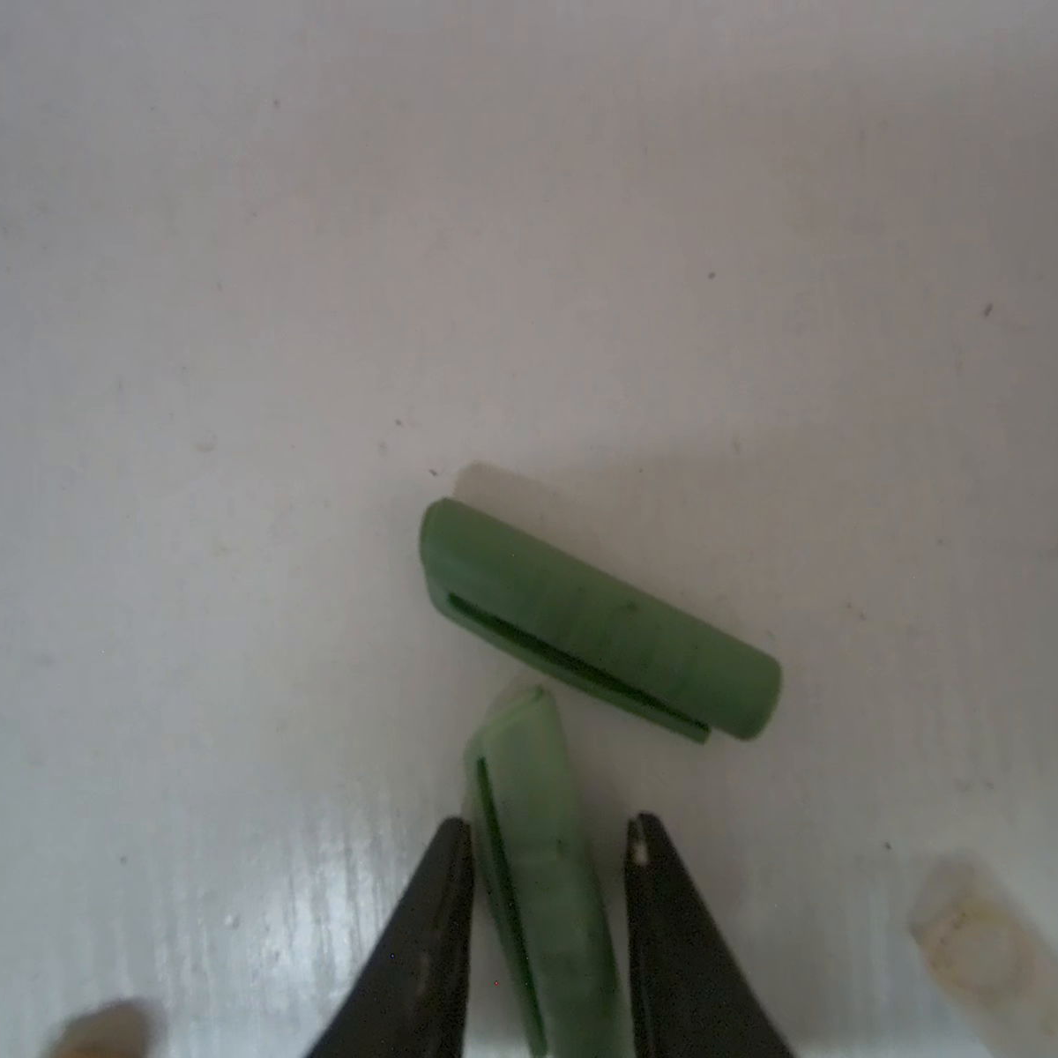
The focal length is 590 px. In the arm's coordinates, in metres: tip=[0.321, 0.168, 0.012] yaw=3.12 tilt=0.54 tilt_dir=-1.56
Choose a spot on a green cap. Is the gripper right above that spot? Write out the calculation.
Green cap: at (542, 897)
Where the gripper would land: (542, 852)
Error right in the image ≈ 0.000 m
Error up in the image ≈ -0.004 m
Image right, in the arm's axes = (cos(yaw), sin(yaw)) = (cos(3.12), sin(3.12)) = (-1.000, 0.022)
Image up, in the arm's axes = (-sin(yaw), cos(yaw)) = (-0.022, -1.000)
Move = error right · image right + error up · image up = 0.000 · (-1.000, 0.022) + (-0.004) · (-0.022, -1.000) = (0.000, 0.004) m
New position = tip + move = (0.321, 0.168) + (0.000, 0.004) = (0.321, 0.172) m
Distance to move = √(0.000² + 0.004²) = 0.004 m
Lined up (within 0.02 m)? 0.004 < 0.02, so yes
